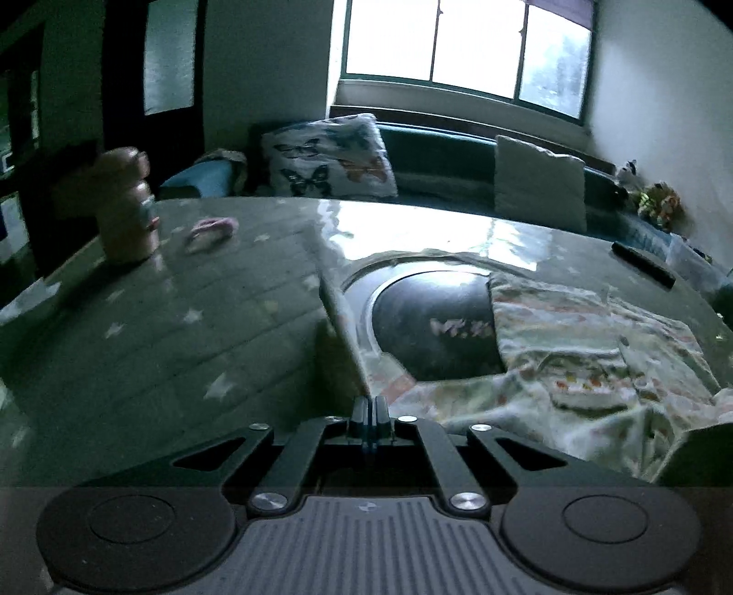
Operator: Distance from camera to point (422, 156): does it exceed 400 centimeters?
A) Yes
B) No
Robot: B)
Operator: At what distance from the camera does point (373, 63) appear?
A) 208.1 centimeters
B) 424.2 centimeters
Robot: A)
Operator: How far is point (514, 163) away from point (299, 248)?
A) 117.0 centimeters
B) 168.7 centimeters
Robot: B)
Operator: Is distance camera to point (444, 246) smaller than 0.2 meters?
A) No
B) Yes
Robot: A)
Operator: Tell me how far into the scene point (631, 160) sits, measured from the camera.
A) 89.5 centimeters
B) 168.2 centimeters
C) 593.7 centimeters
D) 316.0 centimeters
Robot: B)
